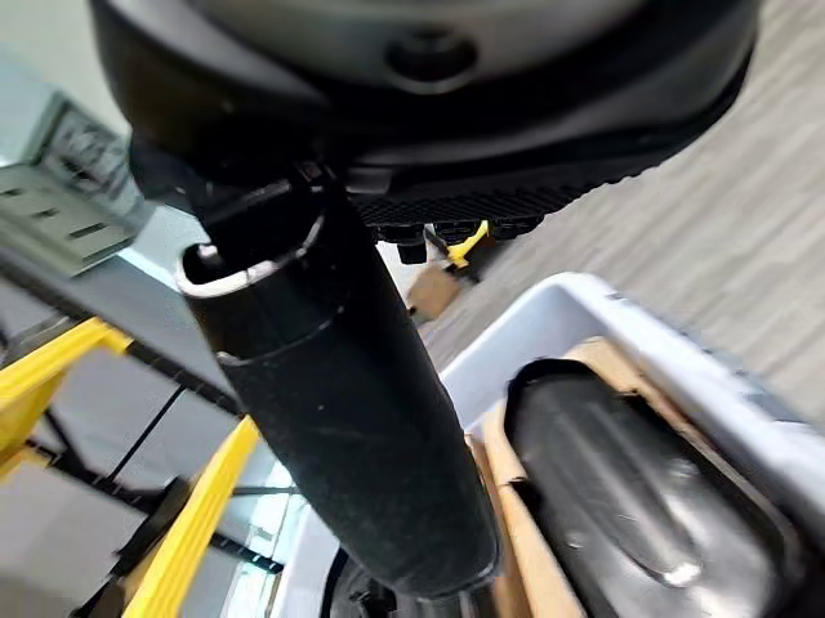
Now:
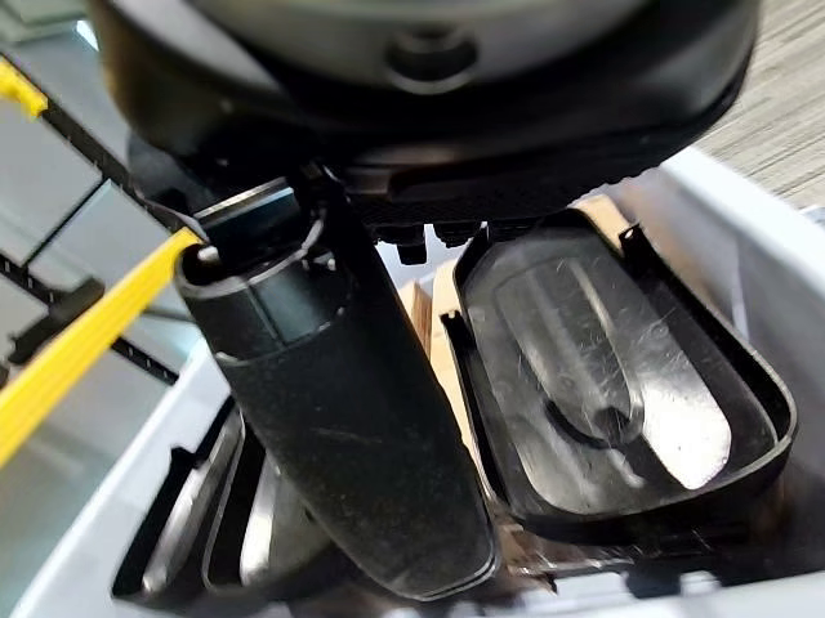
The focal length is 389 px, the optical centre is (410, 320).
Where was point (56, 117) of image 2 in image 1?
[139, 351]
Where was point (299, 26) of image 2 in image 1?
on the gripper
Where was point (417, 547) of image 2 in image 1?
on the gripper
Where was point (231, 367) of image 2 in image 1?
on the gripper
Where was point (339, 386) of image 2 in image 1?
on the gripper
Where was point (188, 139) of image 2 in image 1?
on the gripper
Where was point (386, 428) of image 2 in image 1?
on the gripper
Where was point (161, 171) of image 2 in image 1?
on the gripper
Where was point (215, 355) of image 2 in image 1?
on the gripper
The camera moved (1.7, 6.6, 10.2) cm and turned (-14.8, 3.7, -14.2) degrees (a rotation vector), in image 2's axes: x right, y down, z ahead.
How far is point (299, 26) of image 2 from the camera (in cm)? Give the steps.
Match in image 1: it moves with the camera, so can't triangulate
Depth by eye ~ 4.3 cm
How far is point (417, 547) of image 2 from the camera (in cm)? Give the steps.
Match in image 1: it moves with the camera, so can't triangulate
Depth by eye ~ 8.6 cm
